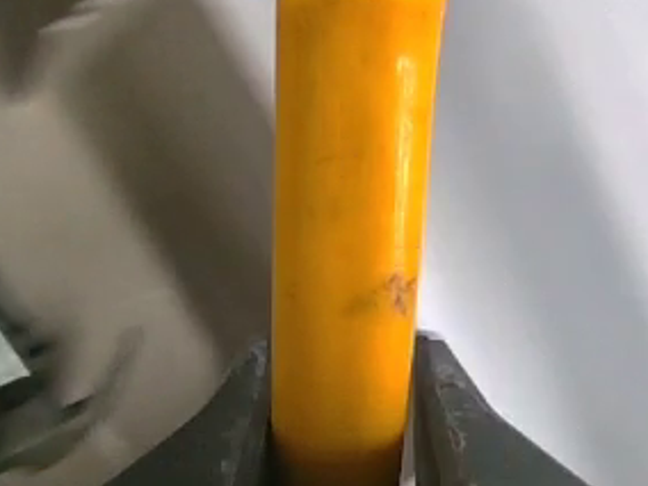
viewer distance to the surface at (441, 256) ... 39 cm
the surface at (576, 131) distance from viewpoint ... 43 cm
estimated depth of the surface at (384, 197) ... 9 cm
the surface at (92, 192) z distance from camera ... 33 cm
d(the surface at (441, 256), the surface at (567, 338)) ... 8 cm
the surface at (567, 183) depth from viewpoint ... 42 cm
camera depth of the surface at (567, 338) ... 42 cm
